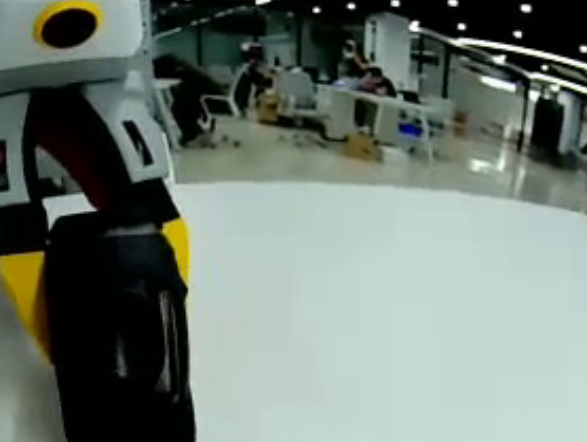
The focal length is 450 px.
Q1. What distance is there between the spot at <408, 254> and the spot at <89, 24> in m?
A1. 0.33 metres

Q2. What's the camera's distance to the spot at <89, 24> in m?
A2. 0.17 metres

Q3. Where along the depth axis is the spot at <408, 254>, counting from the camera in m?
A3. 0.41 metres

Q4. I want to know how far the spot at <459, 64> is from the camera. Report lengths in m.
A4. 5.44 metres

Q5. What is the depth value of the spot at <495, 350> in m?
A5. 0.27 metres

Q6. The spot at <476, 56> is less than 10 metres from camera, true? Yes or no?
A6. Yes

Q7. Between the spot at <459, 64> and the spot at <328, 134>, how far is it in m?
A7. 2.33 metres

